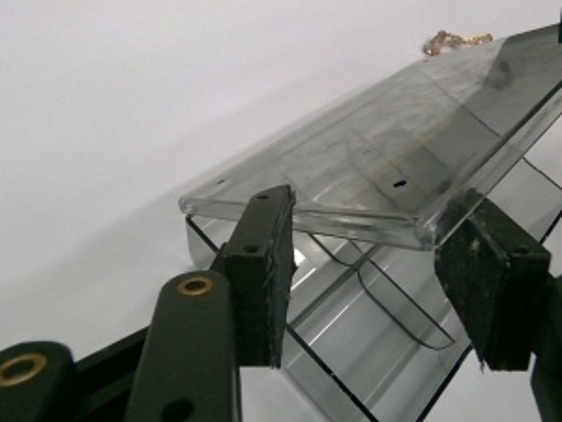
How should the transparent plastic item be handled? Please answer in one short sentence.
Grip it gently by its edges to avoid cracking or scratching the plastic.
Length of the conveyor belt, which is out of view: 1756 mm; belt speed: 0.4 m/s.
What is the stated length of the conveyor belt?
1756 mm
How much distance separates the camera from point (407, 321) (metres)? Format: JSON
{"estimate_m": 0.210}
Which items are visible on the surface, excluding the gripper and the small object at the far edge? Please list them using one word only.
Container
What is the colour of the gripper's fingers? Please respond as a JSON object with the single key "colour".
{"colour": "black"}
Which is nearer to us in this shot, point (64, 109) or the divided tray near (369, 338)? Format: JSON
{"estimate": "divided tray near (369, 338)"}
